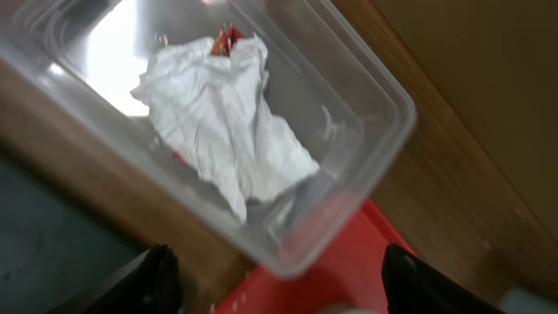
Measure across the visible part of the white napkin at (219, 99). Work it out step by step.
True size ≈ 17.7 cm
Endpoints: (182, 45), (281, 191)
Size in the image = √((281 - 182)² + (191 - 45)²) = 176 px
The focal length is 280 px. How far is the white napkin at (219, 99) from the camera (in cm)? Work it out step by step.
Depth = focal length · true size / size in the image = 280 · 17.7 / 176 = 28.2 cm
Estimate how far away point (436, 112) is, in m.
0.383
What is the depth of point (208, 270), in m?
0.302
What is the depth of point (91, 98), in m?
0.266
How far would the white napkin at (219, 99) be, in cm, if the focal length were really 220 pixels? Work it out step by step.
Depth = focal length · true size / size in the image = 220 · 17.7 / 176 = 22.1 cm
